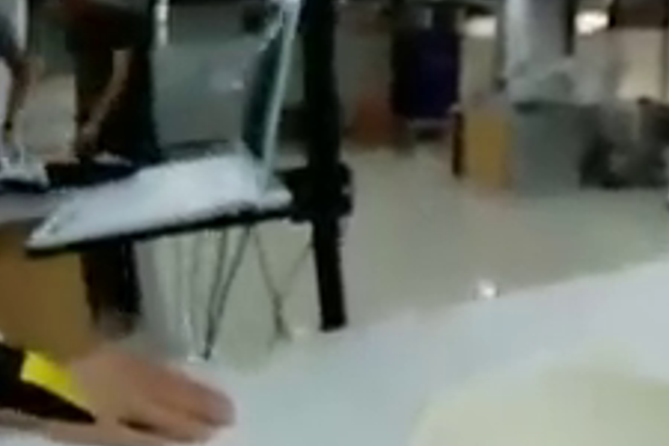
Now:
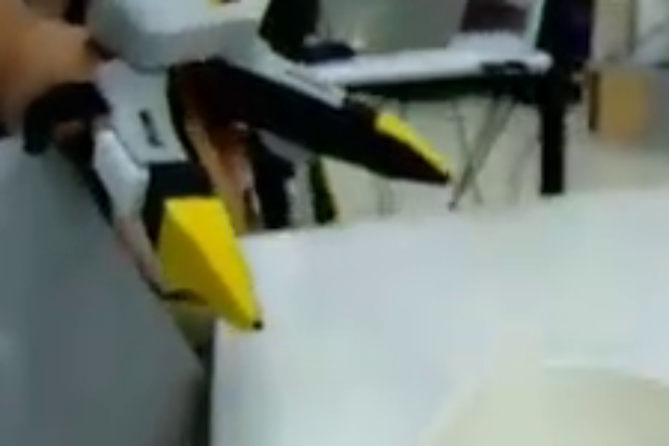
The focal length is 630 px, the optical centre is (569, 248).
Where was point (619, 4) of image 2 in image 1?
[488, 41]
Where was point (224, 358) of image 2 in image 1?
out of view
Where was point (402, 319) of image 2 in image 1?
out of view
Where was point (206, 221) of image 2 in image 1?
out of view
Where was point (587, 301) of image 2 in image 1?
out of view
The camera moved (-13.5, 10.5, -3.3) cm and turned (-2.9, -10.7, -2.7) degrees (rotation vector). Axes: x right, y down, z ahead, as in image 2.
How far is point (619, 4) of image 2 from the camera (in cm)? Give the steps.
Match in image 1: (488, 41)
Lens distortion: too large to triangulate
Depth ≈ 549.9 cm
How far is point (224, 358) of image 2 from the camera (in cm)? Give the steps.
Match in image 1: out of view, so can't triangulate
Depth ≈ 32.0 cm
